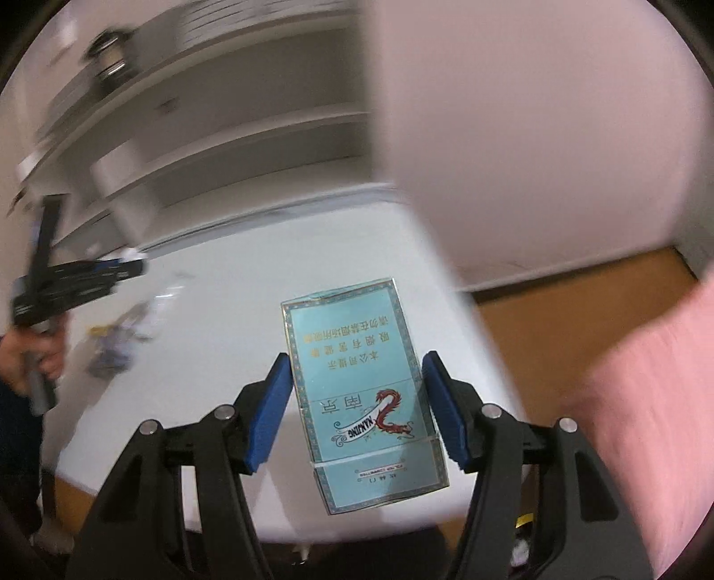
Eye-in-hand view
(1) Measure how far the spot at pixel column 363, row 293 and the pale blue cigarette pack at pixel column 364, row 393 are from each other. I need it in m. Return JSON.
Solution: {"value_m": 0.044}
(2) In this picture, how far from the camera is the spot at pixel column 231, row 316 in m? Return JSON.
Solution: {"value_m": 0.266}
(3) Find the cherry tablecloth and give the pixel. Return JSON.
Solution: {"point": null}
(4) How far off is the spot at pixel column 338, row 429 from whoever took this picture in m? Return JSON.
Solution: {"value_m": 0.104}
